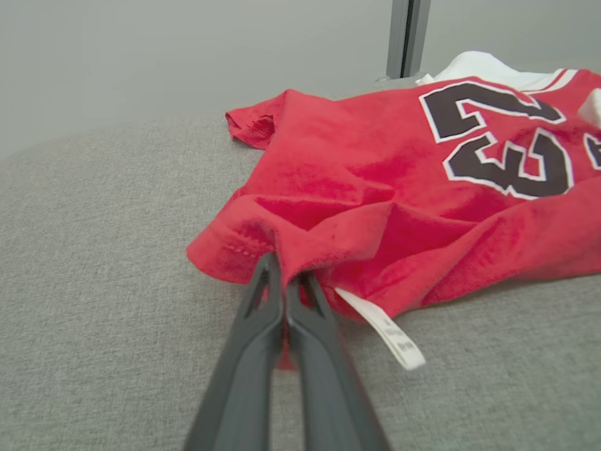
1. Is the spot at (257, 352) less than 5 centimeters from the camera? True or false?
False
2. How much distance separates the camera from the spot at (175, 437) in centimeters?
12.7
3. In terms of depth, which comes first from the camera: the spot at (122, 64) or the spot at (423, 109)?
spot at (423, 109)
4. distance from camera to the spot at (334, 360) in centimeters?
6.7
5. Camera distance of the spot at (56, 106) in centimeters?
61.8
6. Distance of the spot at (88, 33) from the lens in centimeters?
55.4
